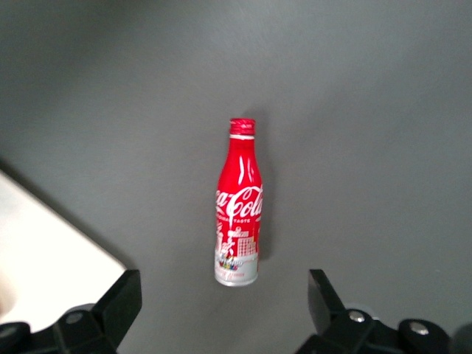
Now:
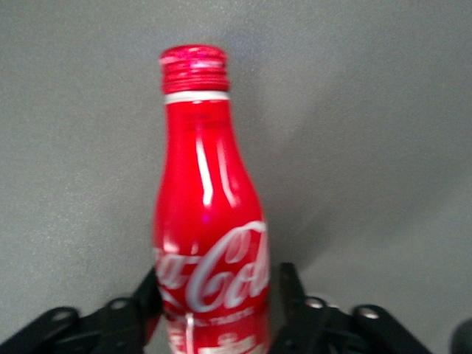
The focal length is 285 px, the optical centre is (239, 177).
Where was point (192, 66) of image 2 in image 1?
[241, 126]
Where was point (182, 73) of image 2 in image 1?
[238, 128]
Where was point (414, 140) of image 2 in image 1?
[336, 163]
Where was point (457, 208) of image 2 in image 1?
[354, 198]
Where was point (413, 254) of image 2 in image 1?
[330, 217]
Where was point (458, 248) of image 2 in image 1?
[353, 217]
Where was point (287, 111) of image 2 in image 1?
[279, 143]
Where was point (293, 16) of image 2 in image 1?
[287, 104]
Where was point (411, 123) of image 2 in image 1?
[335, 155]
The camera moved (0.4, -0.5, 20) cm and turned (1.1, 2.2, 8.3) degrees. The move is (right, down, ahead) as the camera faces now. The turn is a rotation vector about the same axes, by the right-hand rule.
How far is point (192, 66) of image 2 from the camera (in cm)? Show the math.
In image 1: (241, 126)
Lens distortion: small
Without the rotation = (241, 126) rotated by (-1.1, -2.2, -8.3) degrees = (223, 133)
Shift in y = 133 − 66 = 67 px
Pixels from centre = 133 − 177 = -44 px
Depth = (focal length × move down − pixels from centre × move ahead) ÷ shift = (285 × (-0.5) − (-44) × 20) ÷ 67 = (-142.5 − (-880)) ÷ 67 = 737.5 ÷ 67 = 11.0 cm
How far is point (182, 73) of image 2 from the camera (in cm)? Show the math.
In image 1: (238, 128)
Lens distortion: small
Without the rotation = (238, 128) rotated by (-1.1, -2.2, -8.3) degrees = (220, 135)
Shift in y = 135 − 73 = 62 px
Pixels from centre = 135 − 177 = -42 px
Depth = (focal length × move down − pixels from centre × move ahead) ÷ shift = (285 × (-0.5) − (-42) × 20) ÷ 62 = (-142.5 − (-840)) ÷ 62 = 697.5 ÷ 62 = 11.2 cm
